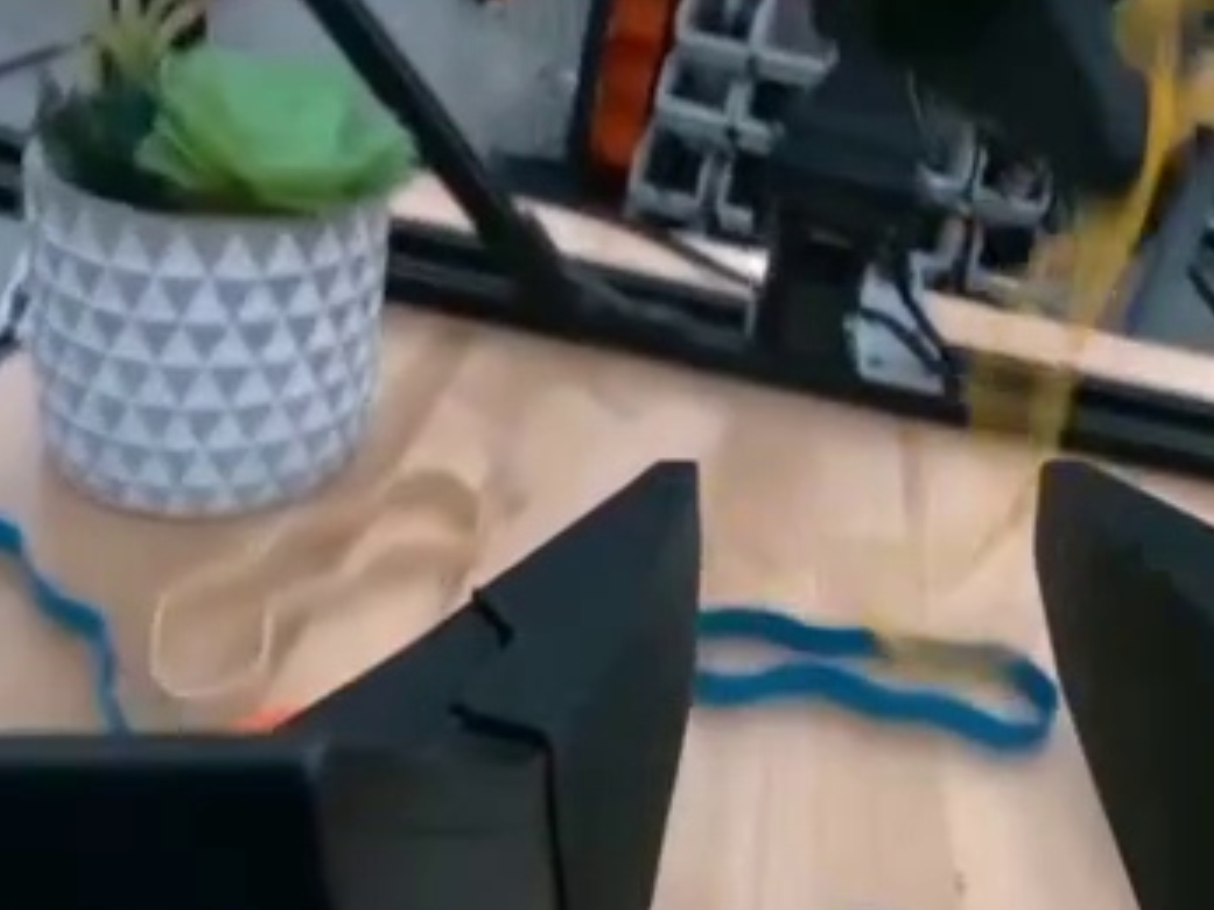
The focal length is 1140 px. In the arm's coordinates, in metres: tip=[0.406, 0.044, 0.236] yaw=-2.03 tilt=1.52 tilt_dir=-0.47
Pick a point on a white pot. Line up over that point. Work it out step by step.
White pot: pixel (201, 316)
Where the gripper would land: below the picture
Gap right in the picture ≈ -0.182 m
Gap up in the picture ≈ 0.270 m
Picture right, in the arm's axes = (cos(yaw), sin(yaw)) = (cos(-2.03), sin(-2.03)) = (-0.443, -0.896)
Picture up, in the arm's axes = (-sin(yaw), cos(yaw)) = (0.896, -0.443)
Move = gap right * picture right + gap up * picture up = -0.182 * (-0.443, -0.896) + 0.270 * (0.896, -0.443) = (0.323, 0.043) m
Target = tip + move = (0.406, 0.044) + (0.323, 0.043) = (0.729, 0.087) m
Distance to move = sqrt(0.323^2 + 0.043^2) = 0.326 m
Lined up before the move (within 0.02 m)? 0.326 >= 0.02, so no
